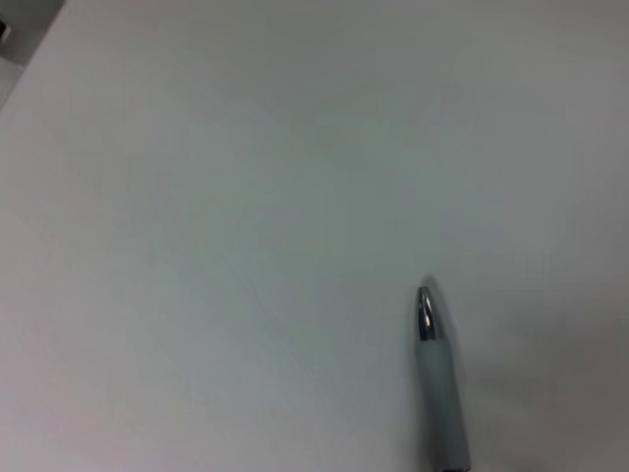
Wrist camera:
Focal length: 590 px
I'd like the distance from the camera to pixel column 453, row 128. Answer in mm. No need to be exact. Answer in JSON.
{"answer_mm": 196}
Camera-to-pixel column 262, row 64 range? Answer in mm. No need to be exact. Answer in JSON.
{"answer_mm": 197}
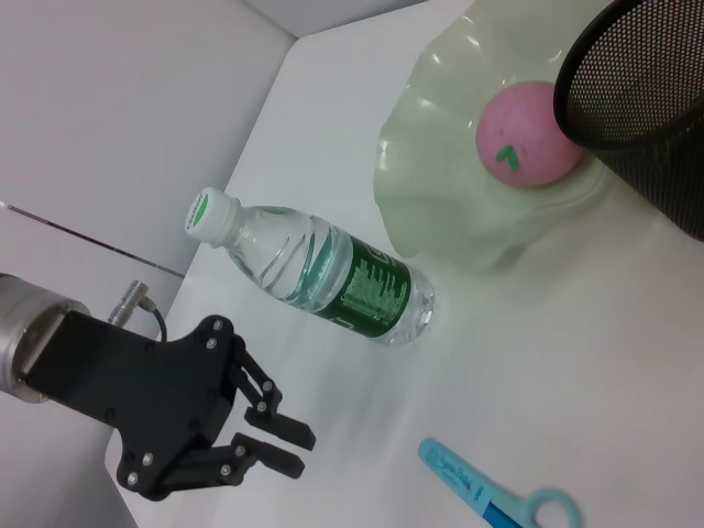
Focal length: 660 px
I'd like the distance from the camera to pixel column 451, row 466. Answer in mm. No need to be exact. Answer in JSON.
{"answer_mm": 403}
Camera-to-pixel column 531, row 349 range? Answer in mm. No need to be exact. Answer in JSON.
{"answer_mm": 393}
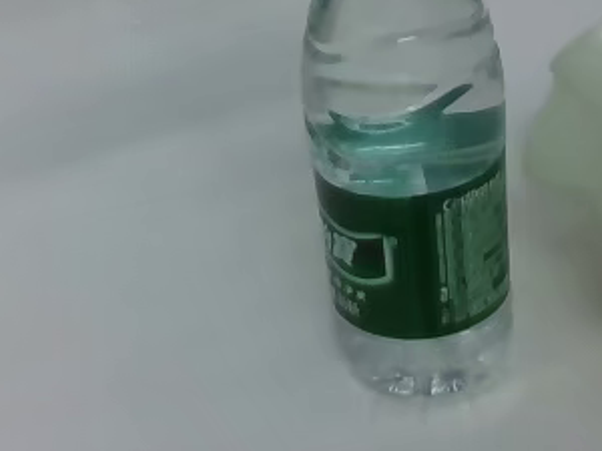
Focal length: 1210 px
I'd like the distance from the camera to pixel column 388, row 439. Answer in mm. No need to be exact. Answer in JSON.
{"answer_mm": 385}
Camera-to-pixel column 376, row 329 range? Answer in mm. No need to be exact. Answer in JSON.
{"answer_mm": 381}
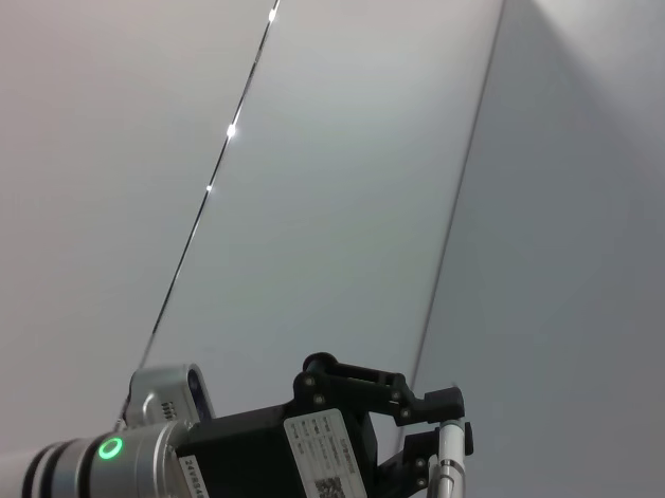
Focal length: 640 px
I'd like the distance from the camera to pixel column 133, row 333. Answer in mm. No need to be exact. Answer in JSON.
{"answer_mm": 757}
Camera-to-pixel column 11, row 103 range? Answer in mm. No need to be exact. Answer in JSON.
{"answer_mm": 745}
